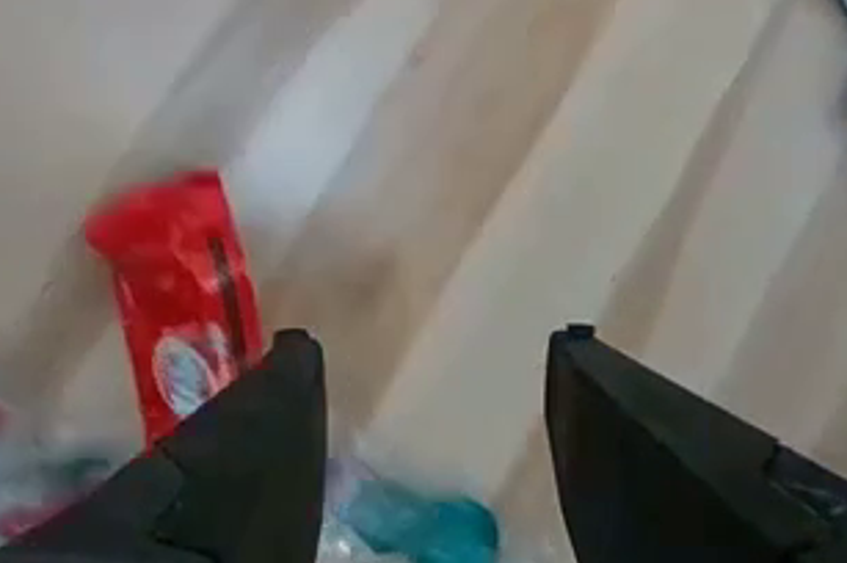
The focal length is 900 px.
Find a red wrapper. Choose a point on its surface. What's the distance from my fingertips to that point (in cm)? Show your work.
Where the fingertips would meet: pixel (441, 369), depth ≈ 11.0 cm
Red wrapper: pixel (164, 235), depth ≈ 19.5 cm
Ahead = object depth − fingertip depth = 19.5 − 11.0 = 8.5 cm
Right of the fingertips ≈ -5.2 cm
Down from the fingertips ≈ -1.4 cm
Distance = √(ahead² + right² + down²) = √(8.5² + (-5.2)² + (-1.4)²) = 10.1 cm
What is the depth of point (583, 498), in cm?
9.2
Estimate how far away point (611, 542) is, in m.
0.085
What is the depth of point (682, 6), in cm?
25.2
